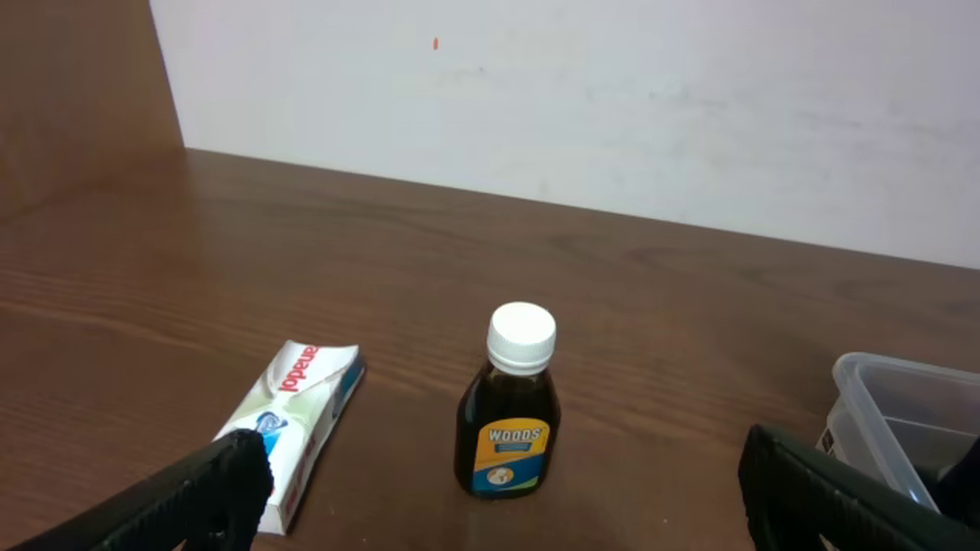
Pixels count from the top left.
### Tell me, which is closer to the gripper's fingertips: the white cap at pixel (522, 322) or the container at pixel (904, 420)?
white cap

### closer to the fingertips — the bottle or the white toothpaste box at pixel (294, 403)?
bottle

